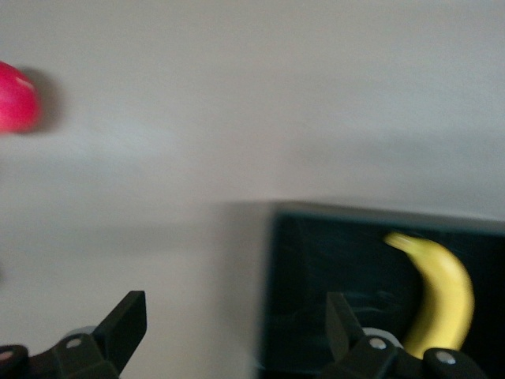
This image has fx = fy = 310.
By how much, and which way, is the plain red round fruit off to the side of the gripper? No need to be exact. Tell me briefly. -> Best guess: 9 inches to the left.
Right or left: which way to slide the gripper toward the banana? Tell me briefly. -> Right!
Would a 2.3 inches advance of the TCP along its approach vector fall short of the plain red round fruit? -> Yes
